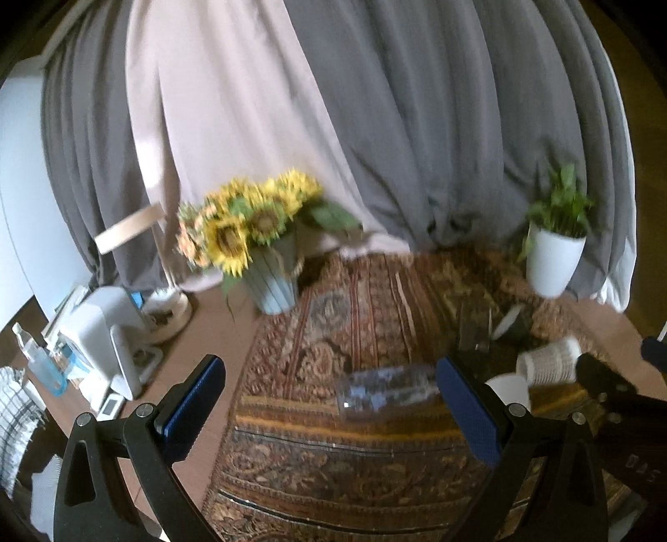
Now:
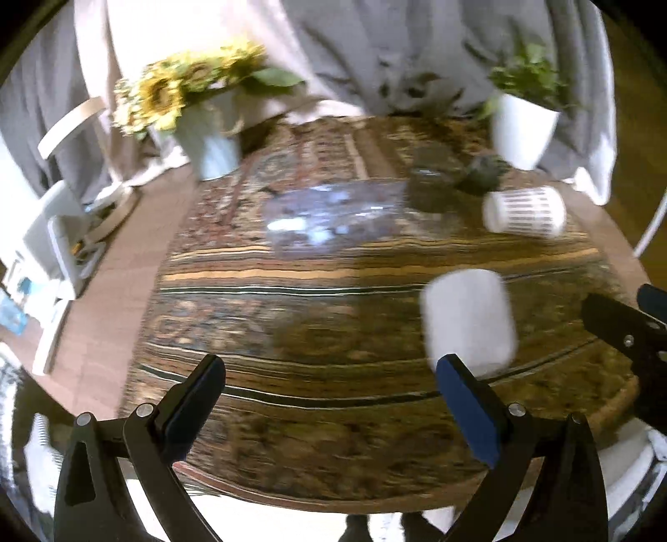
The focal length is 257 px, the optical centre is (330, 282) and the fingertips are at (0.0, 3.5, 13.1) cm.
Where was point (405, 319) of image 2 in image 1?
[442, 474]
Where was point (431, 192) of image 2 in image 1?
[472, 354]
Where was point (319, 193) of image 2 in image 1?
[382, 380]
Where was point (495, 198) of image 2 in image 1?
[526, 360]
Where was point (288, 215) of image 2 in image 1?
[356, 394]
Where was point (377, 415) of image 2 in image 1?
[414, 539]
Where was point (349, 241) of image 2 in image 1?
[401, 410]
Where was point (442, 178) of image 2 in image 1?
[481, 342]
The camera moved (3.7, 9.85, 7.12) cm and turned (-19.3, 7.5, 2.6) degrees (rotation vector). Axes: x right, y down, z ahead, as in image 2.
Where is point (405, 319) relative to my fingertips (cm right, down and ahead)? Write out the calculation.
Match in image 1: (442, 474)
Lens distortion: too large to triangulate
Depth by eye ≈ 22.0 cm
Right of the camera ≈ 6.7 cm
Down from the camera ≈ 3.3 cm
Offset = (right, down, depth) - fingertips = (6.7, 3.3, 22.0) - (0.0, 3.5, 13.1) = (6.7, -0.2, 8.9) cm
Between the fingers? no
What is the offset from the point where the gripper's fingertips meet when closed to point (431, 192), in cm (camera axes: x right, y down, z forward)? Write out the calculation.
Match in image 1: (472, 354)
Lens distortion: too large to triangulate
Depth by eye ≈ 28.1 cm
Right of the camera ≈ 12.3 cm
Down from the camera ≈ -11.0 cm
Offset = (right, down, depth) - fingertips = (12.3, -11.0, 28.1) - (0.0, 3.5, 13.1) = (12.3, -14.5, 15.0) cm
Between the fingers? no
